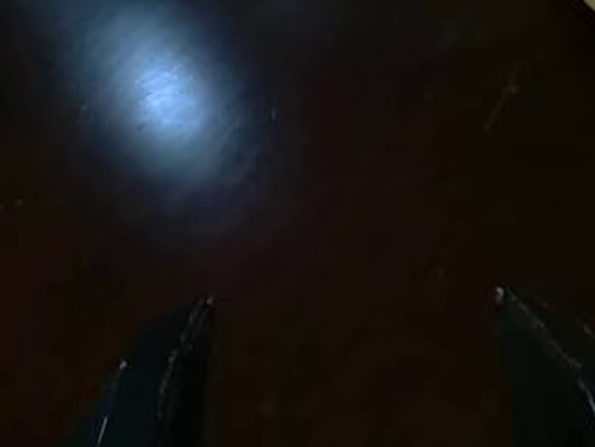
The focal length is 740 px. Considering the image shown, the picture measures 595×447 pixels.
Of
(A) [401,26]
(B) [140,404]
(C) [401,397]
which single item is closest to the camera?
(B) [140,404]

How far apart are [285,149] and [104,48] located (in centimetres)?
12.3

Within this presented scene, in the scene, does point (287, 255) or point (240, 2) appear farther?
point (240, 2)

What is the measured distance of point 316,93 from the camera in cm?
27.7

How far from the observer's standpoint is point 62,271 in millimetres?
265

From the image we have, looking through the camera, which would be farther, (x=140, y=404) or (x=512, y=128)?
(x=512, y=128)

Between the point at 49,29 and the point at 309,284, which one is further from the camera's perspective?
the point at 49,29

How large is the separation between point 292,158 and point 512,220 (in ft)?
0.265

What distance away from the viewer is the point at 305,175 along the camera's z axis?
255 millimetres

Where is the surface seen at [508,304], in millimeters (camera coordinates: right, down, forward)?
(30, 11, 105)

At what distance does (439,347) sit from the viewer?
20.4 cm

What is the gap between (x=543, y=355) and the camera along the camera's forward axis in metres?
0.091

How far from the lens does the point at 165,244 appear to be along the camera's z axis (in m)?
0.258

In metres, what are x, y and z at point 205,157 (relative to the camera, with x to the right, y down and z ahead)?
(-0.034, -0.025, 0.277)

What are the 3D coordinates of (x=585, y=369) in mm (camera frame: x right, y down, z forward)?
(32, 16, 83)

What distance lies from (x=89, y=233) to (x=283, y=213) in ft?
0.250

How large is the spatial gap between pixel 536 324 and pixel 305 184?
0.162 meters

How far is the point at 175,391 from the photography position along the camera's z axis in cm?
8.2

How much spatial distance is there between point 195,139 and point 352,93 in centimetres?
6.3

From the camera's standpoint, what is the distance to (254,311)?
9.08 inches

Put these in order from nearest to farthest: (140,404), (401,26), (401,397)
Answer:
1. (140,404)
2. (401,397)
3. (401,26)

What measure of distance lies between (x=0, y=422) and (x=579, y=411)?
0.678 feet

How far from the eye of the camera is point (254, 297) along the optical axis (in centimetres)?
23.4
